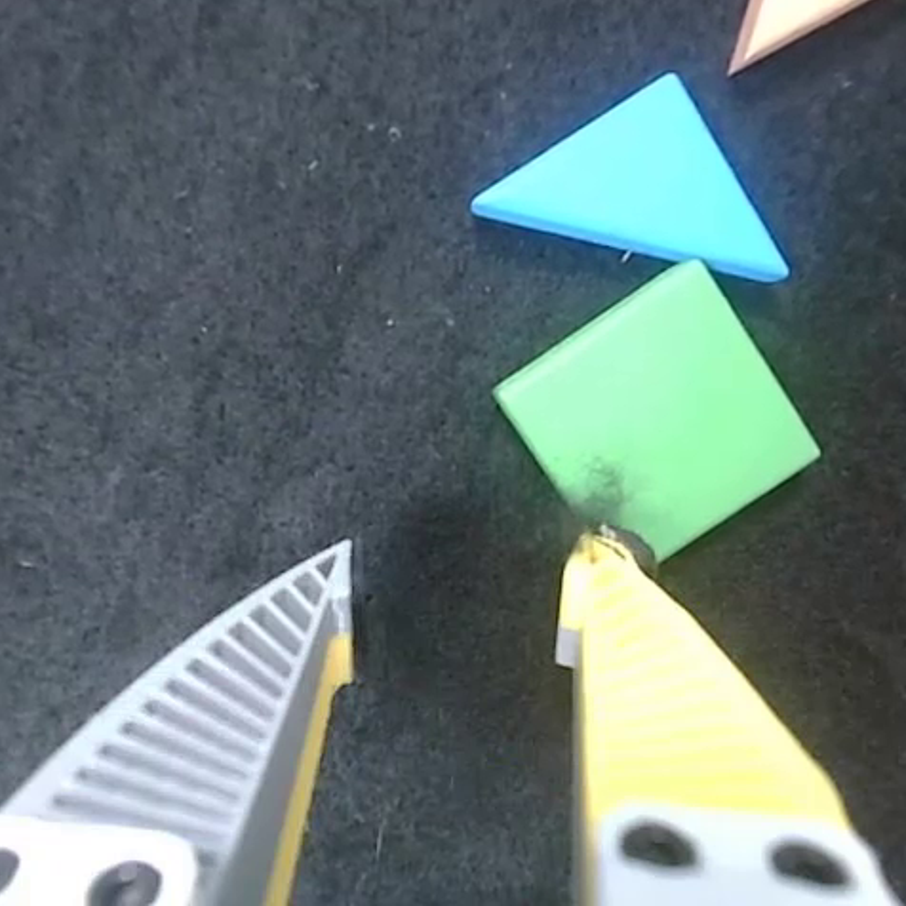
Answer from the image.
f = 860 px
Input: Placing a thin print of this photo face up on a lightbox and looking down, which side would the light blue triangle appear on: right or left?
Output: right
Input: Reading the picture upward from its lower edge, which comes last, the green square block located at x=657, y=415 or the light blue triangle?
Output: the light blue triangle
